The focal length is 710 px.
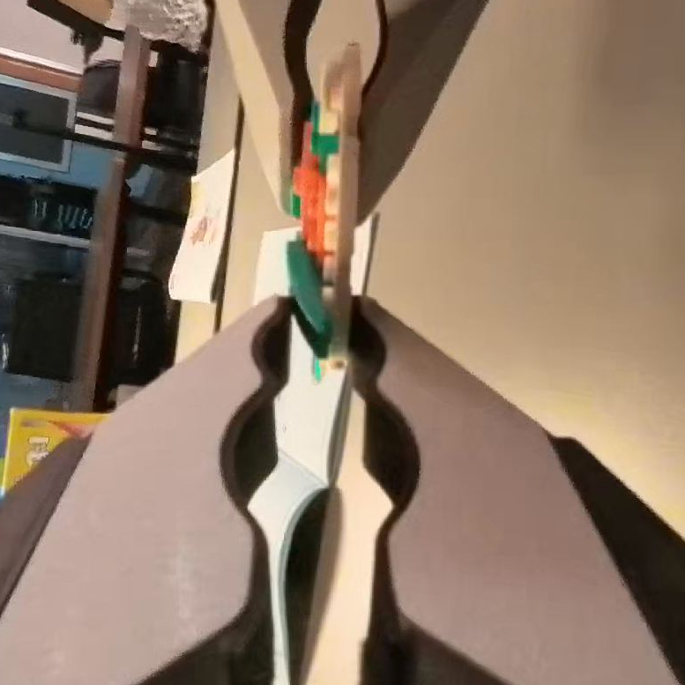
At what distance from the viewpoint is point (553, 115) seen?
21.8cm

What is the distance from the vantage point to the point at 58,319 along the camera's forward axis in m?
3.216

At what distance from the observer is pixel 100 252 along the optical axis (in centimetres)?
254.1

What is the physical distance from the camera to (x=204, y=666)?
66 millimetres

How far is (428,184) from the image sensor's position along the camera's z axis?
282 mm

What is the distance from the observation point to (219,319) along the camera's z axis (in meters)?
0.575

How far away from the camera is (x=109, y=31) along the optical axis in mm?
3995

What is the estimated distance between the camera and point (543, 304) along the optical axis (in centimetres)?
20.9
